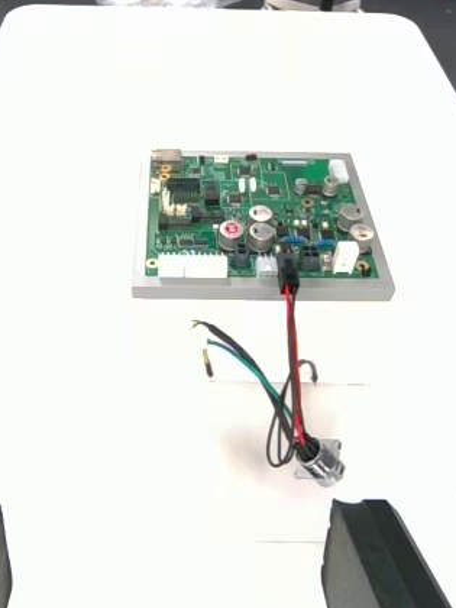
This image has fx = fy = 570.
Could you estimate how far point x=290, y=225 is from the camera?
18 inches

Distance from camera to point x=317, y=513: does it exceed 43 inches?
No

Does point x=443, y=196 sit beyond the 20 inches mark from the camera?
Yes

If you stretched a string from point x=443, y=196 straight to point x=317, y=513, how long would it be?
18 inches

